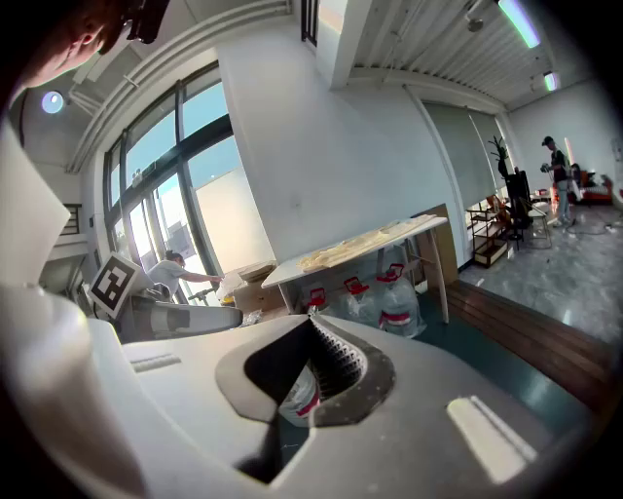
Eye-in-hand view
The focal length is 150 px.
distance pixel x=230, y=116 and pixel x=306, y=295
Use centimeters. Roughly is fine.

Around 205 cm

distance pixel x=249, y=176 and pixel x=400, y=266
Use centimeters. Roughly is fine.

Around 151 cm

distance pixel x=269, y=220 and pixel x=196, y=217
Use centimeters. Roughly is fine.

Around 112 cm

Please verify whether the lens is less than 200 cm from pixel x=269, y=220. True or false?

True

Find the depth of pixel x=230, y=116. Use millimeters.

Around 1208 mm

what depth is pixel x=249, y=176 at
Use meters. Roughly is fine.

Around 1.30 m

